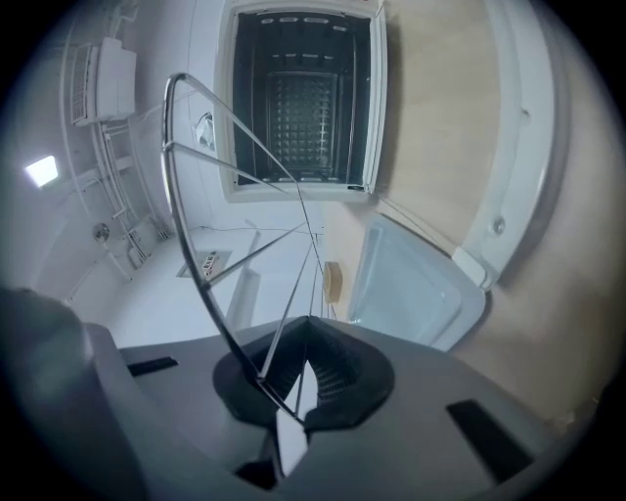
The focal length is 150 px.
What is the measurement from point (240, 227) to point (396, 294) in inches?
82.52

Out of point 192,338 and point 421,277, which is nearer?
point 421,277

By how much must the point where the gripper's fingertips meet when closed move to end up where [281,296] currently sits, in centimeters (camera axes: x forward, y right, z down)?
(123.4, -27.6, 39.8)

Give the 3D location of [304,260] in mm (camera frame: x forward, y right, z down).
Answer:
(1591, -71, 137)

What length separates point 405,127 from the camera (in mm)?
148

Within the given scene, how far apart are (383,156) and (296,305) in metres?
1.274

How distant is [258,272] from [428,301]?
5.048 feet

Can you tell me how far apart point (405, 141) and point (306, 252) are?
61.25 inches

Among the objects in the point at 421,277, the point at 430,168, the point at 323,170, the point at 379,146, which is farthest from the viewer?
the point at 323,170

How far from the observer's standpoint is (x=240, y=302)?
124.6 centimetres

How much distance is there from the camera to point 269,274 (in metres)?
1.521

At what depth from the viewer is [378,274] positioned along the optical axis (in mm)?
263

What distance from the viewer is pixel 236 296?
120.6cm

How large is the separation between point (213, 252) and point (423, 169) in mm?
1962

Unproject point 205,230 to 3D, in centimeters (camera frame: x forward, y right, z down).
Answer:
(190.6, -155.5, -26.3)

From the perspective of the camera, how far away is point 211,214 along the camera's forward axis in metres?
1.802

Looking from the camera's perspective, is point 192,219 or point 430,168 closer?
point 430,168

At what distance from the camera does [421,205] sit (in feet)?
0.492

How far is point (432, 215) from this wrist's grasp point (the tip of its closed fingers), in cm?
16.8

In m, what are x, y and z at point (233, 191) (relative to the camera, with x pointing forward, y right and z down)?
(0.215, -0.127, -0.093)

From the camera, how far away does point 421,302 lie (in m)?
0.153

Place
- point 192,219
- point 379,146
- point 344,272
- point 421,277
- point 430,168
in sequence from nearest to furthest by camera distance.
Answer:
1. point 430,168
2. point 421,277
3. point 379,146
4. point 344,272
5. point 192,219

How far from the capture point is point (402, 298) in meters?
0.190

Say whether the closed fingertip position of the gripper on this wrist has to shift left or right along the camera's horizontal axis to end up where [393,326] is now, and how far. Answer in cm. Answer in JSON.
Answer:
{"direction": "right", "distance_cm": 14.1}

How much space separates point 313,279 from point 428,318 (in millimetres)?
1376

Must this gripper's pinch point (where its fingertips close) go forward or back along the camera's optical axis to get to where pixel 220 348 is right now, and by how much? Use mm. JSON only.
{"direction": "back", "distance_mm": 49}
